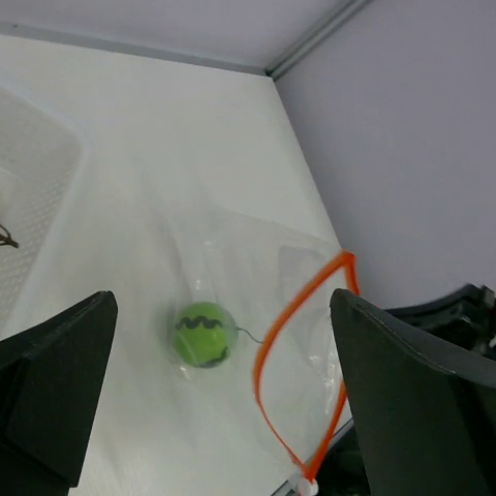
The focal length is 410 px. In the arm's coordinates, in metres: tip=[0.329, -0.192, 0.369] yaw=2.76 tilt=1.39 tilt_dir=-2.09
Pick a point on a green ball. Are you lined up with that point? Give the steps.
Green ball: at (206, 330)
Going straight down, the gripper lands at: (9, 394)
Error right in the picture ≈ 0.189 m
Error up in the picture ≈ 0.083 m
Picture right, in the arm's axes = (cos(yaw), sin(yaw)) = (cos(2.76), sin(2.76)) = (-0.928, 0.372)
Picture up, in the arm's axes = (-sin(yaw), cos(yaw)) = (-0.372, -0.928)
Move = error right × picture right + error up × picture up = 0.189 × (-0.928, 0.372) + 0.083 × (-0.372, -0.928) = (-0.206, -0.007) m
Target = tip + move = (0.329, -0.192) + (-0.206, -0.007) = (0.123, -0.199) m
Distance to move = √((-0.206)² + (-0.007)²) = 0.206 m
Lined up (within 0.02 m)? 0.206 ≥ 0.02, so no
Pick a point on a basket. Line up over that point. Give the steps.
Basket: at (22, 155)
Going straight down, the gripper lands at: (9, 394)
Error right in the picture ≈ -0.052 m, after correcting for the viewing angle (in raw pixels, the point is right of the landing spot)
Error up in the picture ≈ 0.244 m
Picture right, in the arm's axes = (cos(yaw), sin(yaw)) = (cos(2.76), sin(2.76)) = (-0.928, 0.372)
Picture up, in the arm's axes = (-sin(yaw), cos(yaw)) = (-0.372, -0.928)
Move = error right × picture right + error up × picture up = -0.052 × (-0.928, 0.372) + 0.244 × (-0.372, -0.928) = (-0.043, -0.246) m
Target = tip + move = (0.329, -0.192) + (-0.043, -0.246) = (0.286, -0.438) m
Distance to move = √((-0.043)² + (-0.246)²) = 0.250 m
Lined up before moving (within 0.02 m)? 0.250 ≥ 0.02, so no
